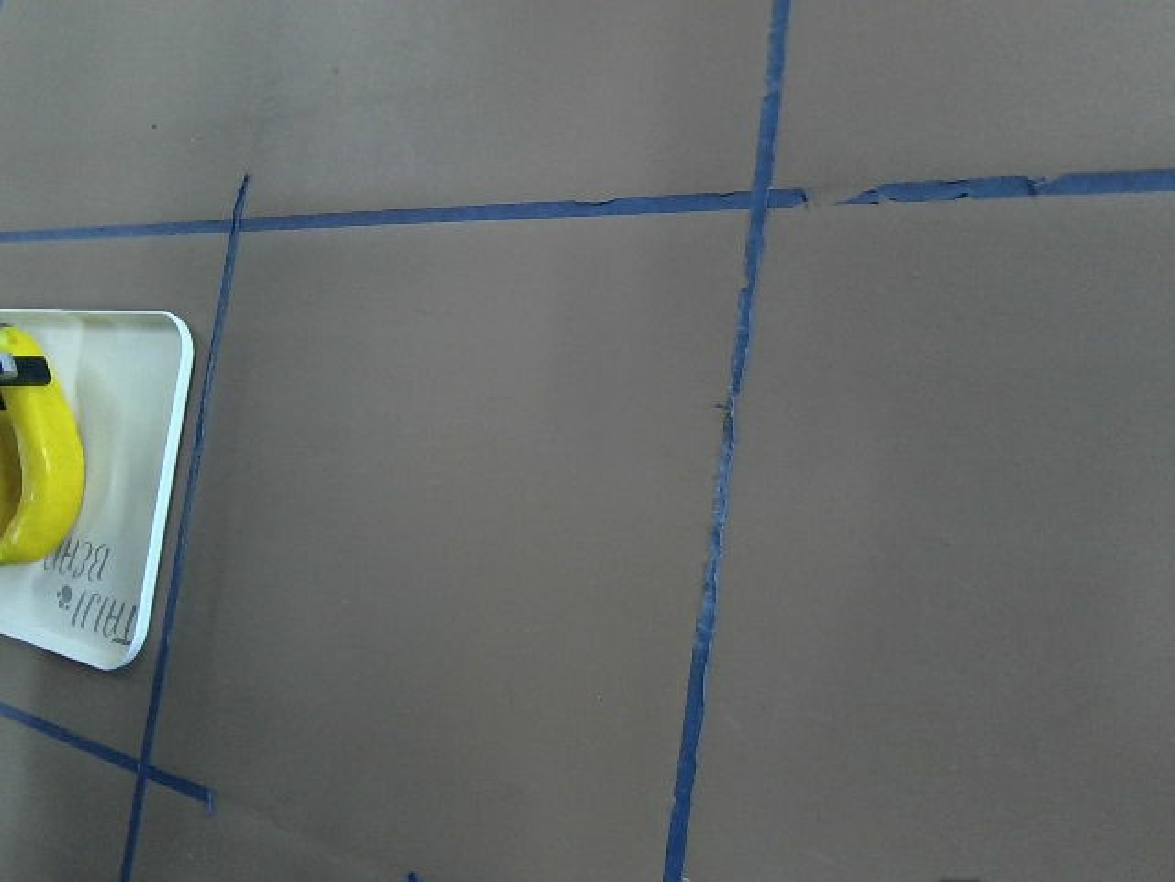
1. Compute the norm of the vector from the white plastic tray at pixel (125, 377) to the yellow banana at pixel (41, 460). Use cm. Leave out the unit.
8.5
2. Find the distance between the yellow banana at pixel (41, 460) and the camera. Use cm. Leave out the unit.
63.4
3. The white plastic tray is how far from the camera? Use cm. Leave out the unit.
66.4
